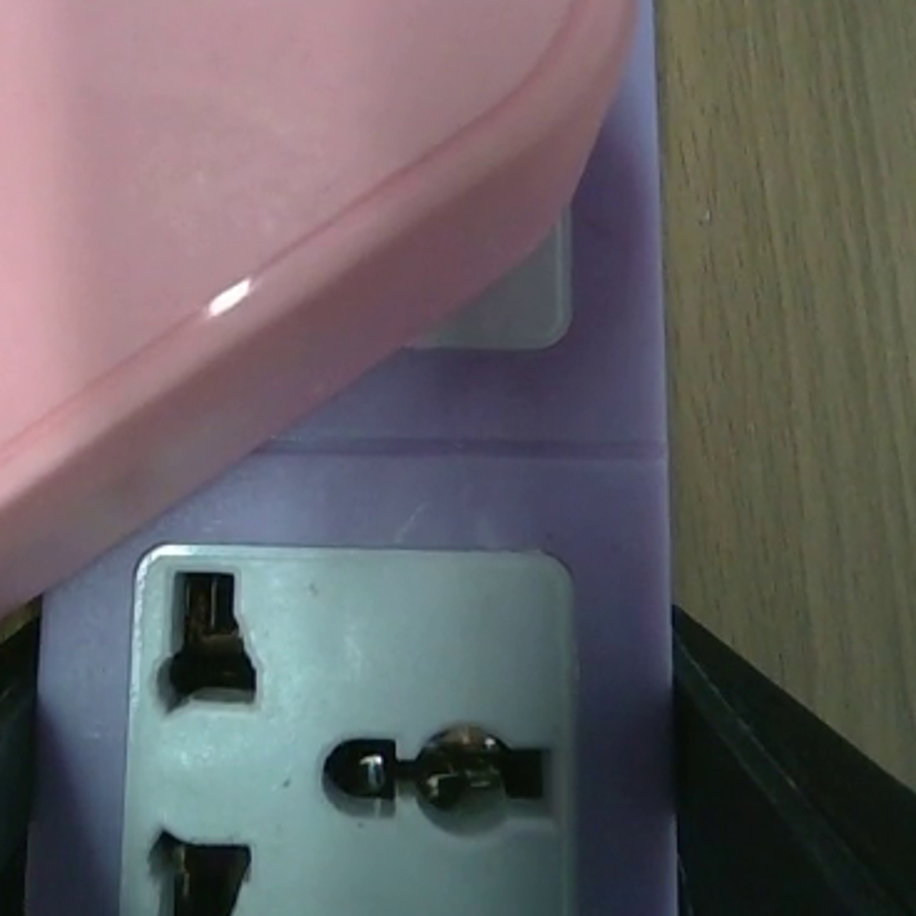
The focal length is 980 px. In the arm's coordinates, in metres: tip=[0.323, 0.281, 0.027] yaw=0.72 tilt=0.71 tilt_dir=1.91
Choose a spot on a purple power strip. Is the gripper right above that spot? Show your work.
Purple power strip: at (454, 449)
Going straight down, the gripper lands at: (349, 664)
Error right in the image ≈ 0.002 m
Error up in the image ≈ 0.019 m
Image right, in the arm's axes = (cos(yaw), sin(yaw)) = (cos(0.72), sin(0.72)) = (0.752, 0.659)
Image up, in the arm's axes = (-sin(yaw), cos(yaw)) = (-0.659, 0.752)
Move = error right · image right + error up · image up = 0.002 · (0.752, 0.659) + 0.019 · (-0.659, 0.752) = (-0.011, 0.016) m
Target = tip + move = (0.323, 0.281) + (-0.011, 0.016) = (0.312, 0.297) m
Length of the move = √((-0.011)² + 0.016²) = 0.019 m
Lined up (within 0.02 m)? 0.019 < 0.02, so yes
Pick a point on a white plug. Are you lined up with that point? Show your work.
White plug: at (277, 655)
Going straight down, the gripper lands at: (349, 664)
Error right in the image ≈ -0.012 m
Error up in the image ≈ 0.003 m
Image right, in the arm's axes = (cos(yaw), sin(yaw)) = (cos(0.72), sin(0.72)) = (0.752, 0.659)
Image up, in the arm's axes = (-sin(yaw), cos(yaw)) = (-0.659, 0.752)
Move = error right · image right + error up · image up = -0.012 · (0.752, 0.659) + 0.003 · (-0.659, 0.752) = (-0.011, -0.006) m
Target = tip + move = (0.323, 0.281) + (-0.011, -0.006) = (0.312, 0.275) m
Length of the move = √((-0.011)² + (-0.006)²) = 0.013 m
Lined up (within 0.02 m)? 0.013 < 0.02, so yes
